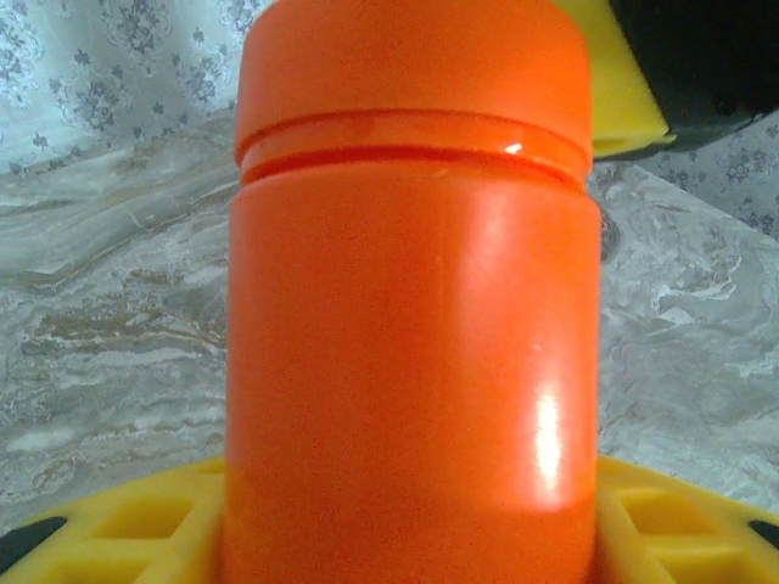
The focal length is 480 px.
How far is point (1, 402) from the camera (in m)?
0.294
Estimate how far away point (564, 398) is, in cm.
5.8
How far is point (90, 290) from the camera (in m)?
0.359
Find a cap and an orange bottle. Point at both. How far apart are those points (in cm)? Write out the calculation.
Cap: pixel (414, 73), depth ~ 5.2 cm
Orange bottle: pixel (408, 365), depth ~ 5.2 cm
Offset across the image ~ 3.2 cm
Depth offset = 5.2 - 5.2 = 0.0 cm
Straight-line distance = sqrt(offset across the image**2 + depth offset**2) = sqrt(3.2**2 + 0.0**2) = 3.2 cm
